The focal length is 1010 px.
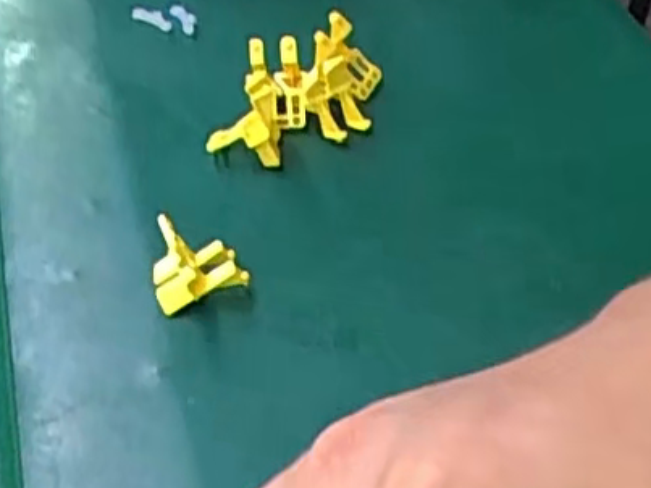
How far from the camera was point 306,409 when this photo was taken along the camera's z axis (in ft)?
1.037

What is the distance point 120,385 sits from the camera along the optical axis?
0.317m

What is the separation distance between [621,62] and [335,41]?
0.425 ft

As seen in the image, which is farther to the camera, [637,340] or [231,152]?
[231,152]

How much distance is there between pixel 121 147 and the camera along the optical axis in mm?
394

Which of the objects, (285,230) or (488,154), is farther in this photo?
(488,154)

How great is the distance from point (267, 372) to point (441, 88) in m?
0.169

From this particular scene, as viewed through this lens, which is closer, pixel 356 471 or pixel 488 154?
pixel 356 471

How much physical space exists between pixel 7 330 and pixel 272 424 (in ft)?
0.310

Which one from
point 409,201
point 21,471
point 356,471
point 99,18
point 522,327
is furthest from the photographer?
point 99,18

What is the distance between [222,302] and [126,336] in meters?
0.033

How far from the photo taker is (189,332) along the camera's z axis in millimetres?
333

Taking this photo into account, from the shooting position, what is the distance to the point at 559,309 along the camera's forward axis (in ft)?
1.137

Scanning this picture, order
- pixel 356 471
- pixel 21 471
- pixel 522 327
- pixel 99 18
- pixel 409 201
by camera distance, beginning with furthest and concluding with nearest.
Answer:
pixel 99 18, pixel 409 201, pixel 522 327, pixel 21 471, pixel 356 471

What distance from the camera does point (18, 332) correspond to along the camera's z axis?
1.091 feet

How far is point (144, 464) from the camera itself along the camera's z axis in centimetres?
30.0

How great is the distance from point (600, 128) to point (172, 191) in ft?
0.588

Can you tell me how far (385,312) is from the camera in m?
0.343

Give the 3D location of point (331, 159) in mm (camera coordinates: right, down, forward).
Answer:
(3, -34, 400)

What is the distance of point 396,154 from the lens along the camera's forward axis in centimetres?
40.6

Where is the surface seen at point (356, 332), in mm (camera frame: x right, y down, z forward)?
(10, 29, 336)

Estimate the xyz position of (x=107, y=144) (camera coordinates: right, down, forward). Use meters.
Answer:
(-0.085, -0.039, 0.395)

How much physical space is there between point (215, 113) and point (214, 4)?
0.085m
